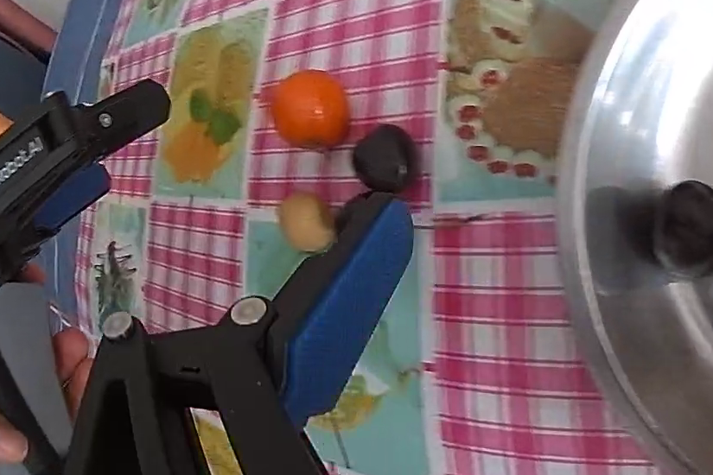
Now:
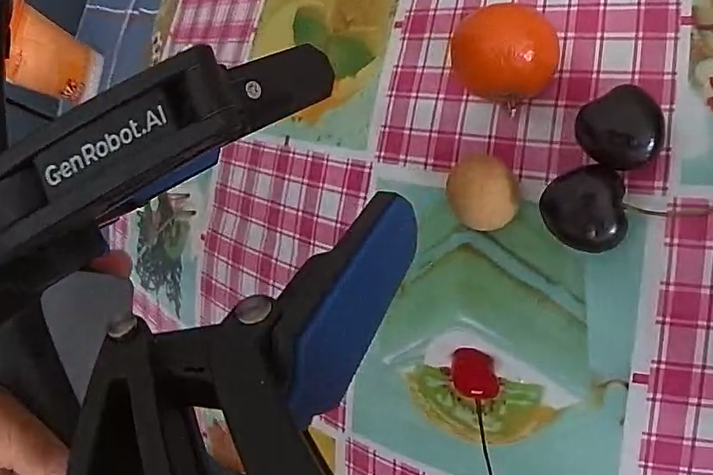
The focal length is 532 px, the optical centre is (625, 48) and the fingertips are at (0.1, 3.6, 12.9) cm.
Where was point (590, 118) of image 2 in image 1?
[361, 155]
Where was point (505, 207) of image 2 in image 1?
[317, 231]
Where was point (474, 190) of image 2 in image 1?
[292, 219]
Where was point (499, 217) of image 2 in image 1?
[316, 239]
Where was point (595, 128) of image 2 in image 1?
[364, 162]
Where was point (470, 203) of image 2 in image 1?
[291, 230]
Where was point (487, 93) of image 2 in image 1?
[302, 143]
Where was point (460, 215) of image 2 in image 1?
[291, 241]
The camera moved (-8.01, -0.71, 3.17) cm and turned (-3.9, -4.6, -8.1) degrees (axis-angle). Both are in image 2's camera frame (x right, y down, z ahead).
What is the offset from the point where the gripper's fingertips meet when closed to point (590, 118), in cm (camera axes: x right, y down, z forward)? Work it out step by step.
Same point in image 1: (361, 155)
Lens distortion: too large to triangulate
Estimated depth ≈ 15.9 cm
Right of the camera = (x - centre x) · depth / focal length = (590 - 625) · 15.9 / 532 = -1.0 cm
Down from the camera = (y - centre y) · depth / focal length = (118 - 48) · 15.9 / 532 = 2.1 cm
From the fingertips = (right, down, depth) - fingertips = (-1.0, 2.1, 15.9) - (0.1, 3.6, 12.9) = (-1.1, -1.5, 3.0) cm
Between the fingers? no
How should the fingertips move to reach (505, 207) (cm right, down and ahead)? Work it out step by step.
Same point in image 1: (317, 231)
Lens distortion: too large to triangulate
Estimated depth ≈ 16.2 cm
Right of the camera ≈ -3.9 cm
Down from the camera ≈ 5.1 cm
From the fingertips = (right, down, depth) - fingertips = (-3.9, 5.1, 16.2) - (0.1, 3.6, 12.9) = (-4.0, 1.5, 3.3) cm
Between the fingers? no
